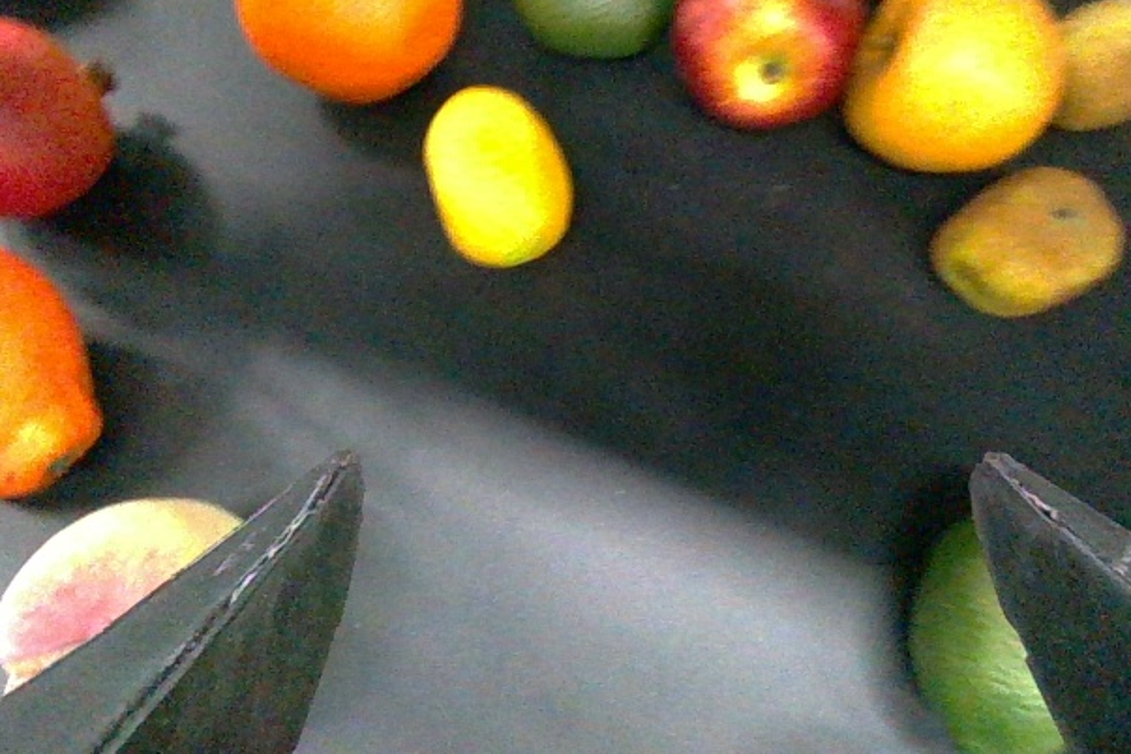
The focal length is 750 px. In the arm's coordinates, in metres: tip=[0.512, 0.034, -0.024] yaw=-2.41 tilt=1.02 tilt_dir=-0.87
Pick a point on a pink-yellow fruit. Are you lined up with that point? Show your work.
Pink-yellow fruit: pixel (94, 574)
Spot straight below the gripper: (584, 627)
Error right in the image ≈ -0.150 m
Error up in the image ≈ 0.005 m
Image right, in the arm's axes = (cos(yaw), sin(yaw)) = (cos(-2.41), sin(-2.41)) = (-0.744, -0.668)
Image up, in the arm's axes = (-sin(yaw), cos(yaw)) = (0.668, -0.744)
Move = error right × image right + error up × image up = -0.150 × (-0.744, -0.668) + 0.005 × (0.668, -0.744) = (0.115, 0.096) m
Goal = tip + move = (0.512, 0.034) + (0.115, 0.096) = (0.627, 0.130) m
Distance to move = √(0.115² + 0.096²) = 0.150 m
Lined up (within 0.02 m)? 0.150 ≥ 0.02, so no
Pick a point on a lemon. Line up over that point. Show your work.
Lemon: pixel (499, 173)
Spot straight below the gripper: (584, 627)
Error right in the image ≈ -0.041 m
Error up in the image ≈ 0.163 m
Image right, in the arm's axes = (cos(yaw), sin(yaw)) = (cos(-2.41), sin(-2.41)) = (-0.744, -0.668)
Image up, in the arm's axes = (-sin(yaw), cos(yaw)) = (0.668, -0.744)
Move = error right × image right + error up × image up = -0.041 × (-0.744, -0.668) + 0.163 × (0.668, -0.744) = (0.139, -0.094) m
Goal = tip + move = (0.512, 0.034) + (0.139, -0.094) = (0.651, -0.060) m
Distance to move = √(0.139² + (-0.094)²) = 0.168 m
Lined up before moving (within 0.02 m)? 0.168 ≥ 0.02, so no
